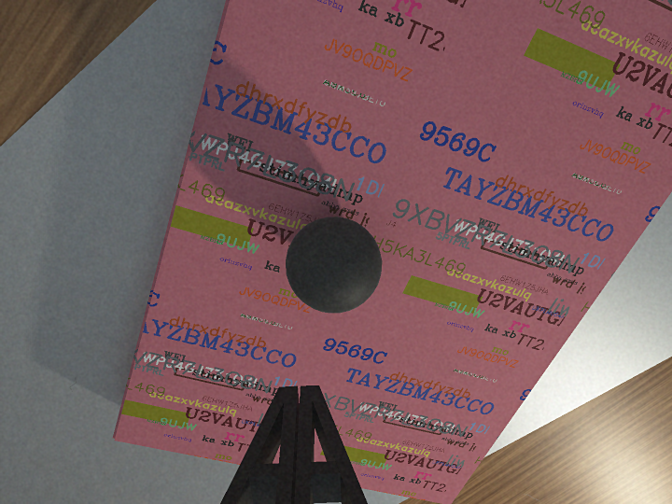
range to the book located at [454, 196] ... 6.9in
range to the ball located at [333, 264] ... 6.0in
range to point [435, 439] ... 9.1in
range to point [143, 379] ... 8.0in
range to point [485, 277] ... 7.6in
